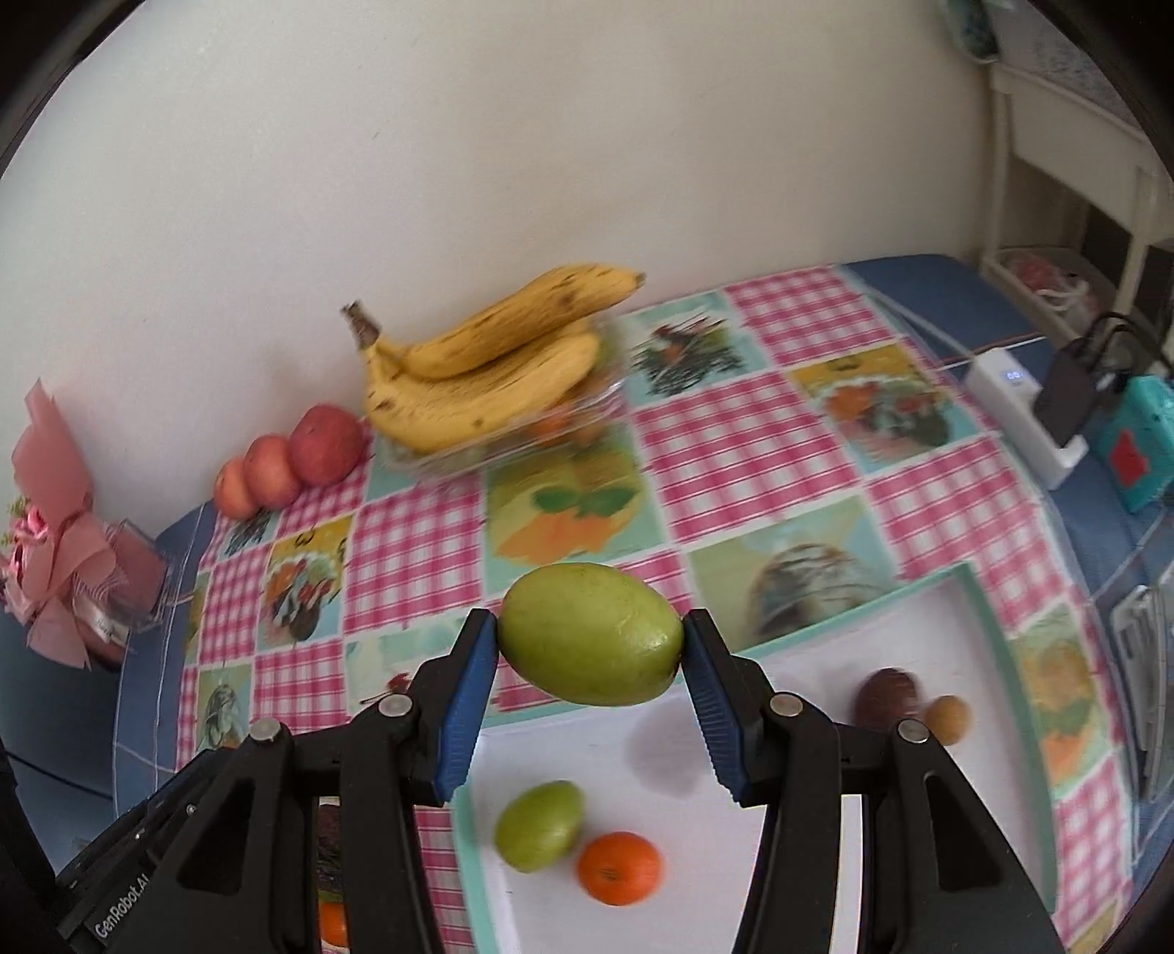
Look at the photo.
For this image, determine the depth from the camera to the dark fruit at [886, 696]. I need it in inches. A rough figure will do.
That's 6 in.

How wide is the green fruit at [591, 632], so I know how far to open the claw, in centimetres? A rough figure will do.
I'd say 5 cm.

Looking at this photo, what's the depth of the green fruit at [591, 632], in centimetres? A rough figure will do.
Roughly 11 cm from the viewpoint.

